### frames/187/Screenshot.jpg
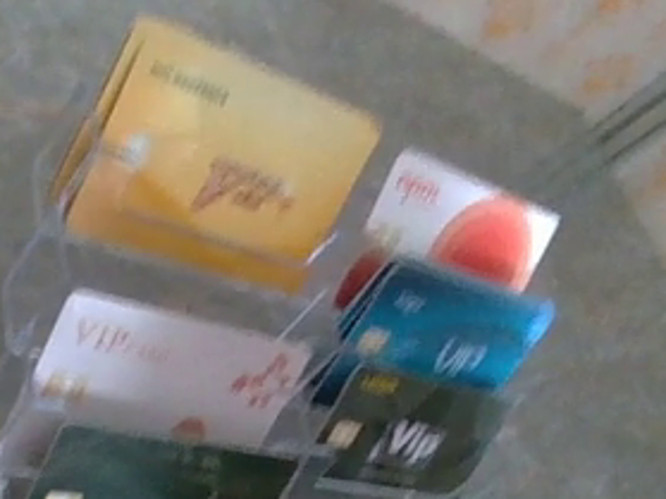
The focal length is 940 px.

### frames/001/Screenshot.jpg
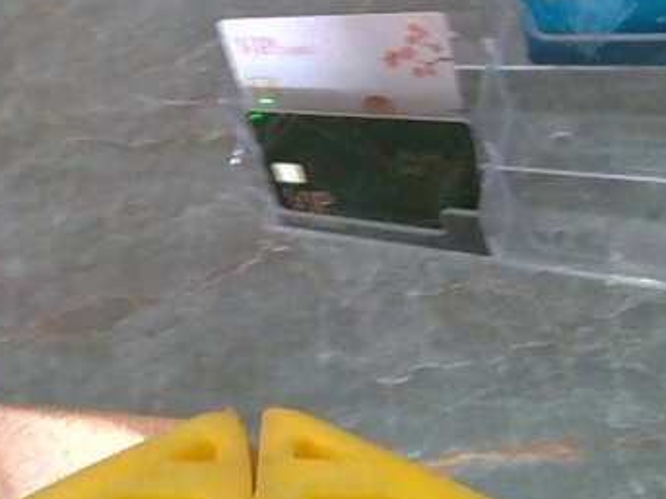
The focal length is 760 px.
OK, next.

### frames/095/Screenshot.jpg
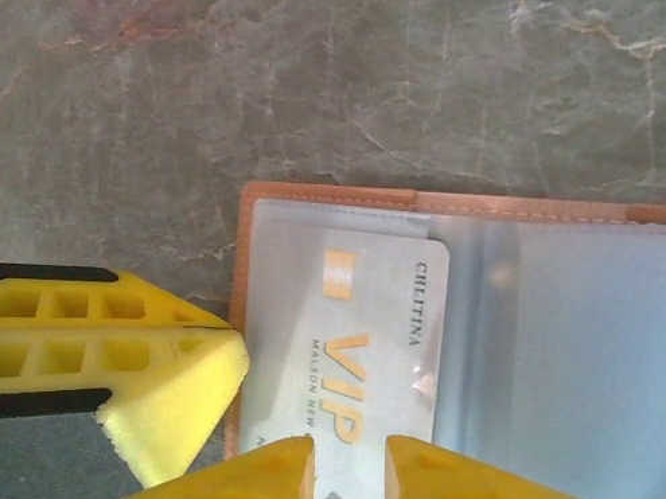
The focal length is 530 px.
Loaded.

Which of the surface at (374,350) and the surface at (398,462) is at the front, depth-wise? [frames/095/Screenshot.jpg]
the surface at (398,462)
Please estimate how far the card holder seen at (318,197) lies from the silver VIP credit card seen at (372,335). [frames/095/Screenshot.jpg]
40mm
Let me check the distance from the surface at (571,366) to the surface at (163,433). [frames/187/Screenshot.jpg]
378mm
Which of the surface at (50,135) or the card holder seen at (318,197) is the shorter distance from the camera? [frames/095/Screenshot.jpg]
the card holder seen at (318,197)
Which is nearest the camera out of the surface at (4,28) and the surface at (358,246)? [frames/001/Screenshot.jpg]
the surface at (358,246)
